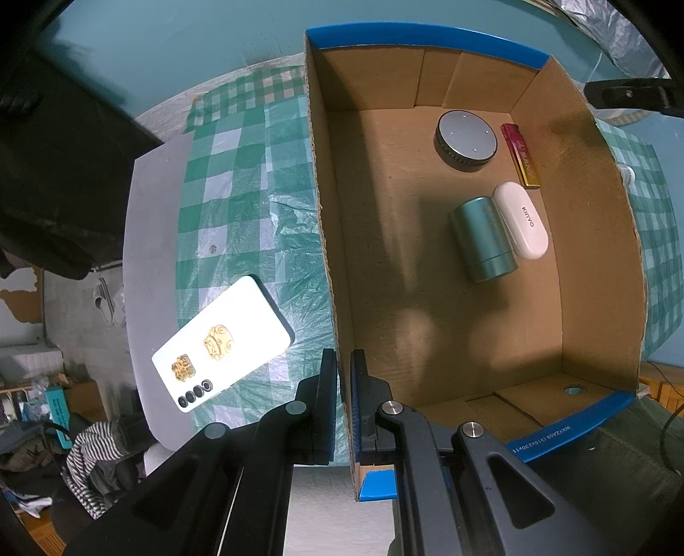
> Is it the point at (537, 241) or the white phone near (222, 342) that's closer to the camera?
the point at (537, 241)
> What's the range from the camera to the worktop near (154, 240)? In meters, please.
~0.240 m
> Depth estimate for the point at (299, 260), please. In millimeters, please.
~223 mm
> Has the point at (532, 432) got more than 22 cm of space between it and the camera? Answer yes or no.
no
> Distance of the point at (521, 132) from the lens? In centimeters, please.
~20.1 cm
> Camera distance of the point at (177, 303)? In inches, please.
~9.2 in
